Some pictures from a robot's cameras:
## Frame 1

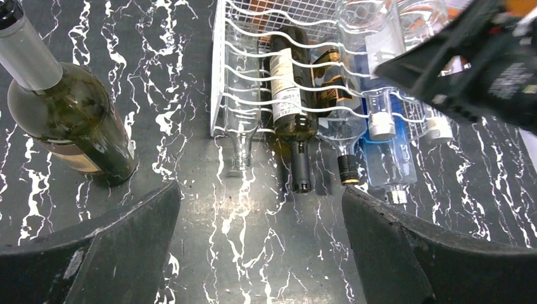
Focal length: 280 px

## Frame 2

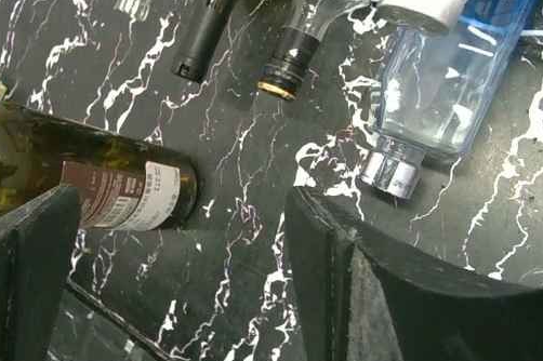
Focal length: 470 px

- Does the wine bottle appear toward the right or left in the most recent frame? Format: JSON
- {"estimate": "left"}
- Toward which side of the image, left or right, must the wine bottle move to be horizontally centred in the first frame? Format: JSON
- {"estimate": "right"}
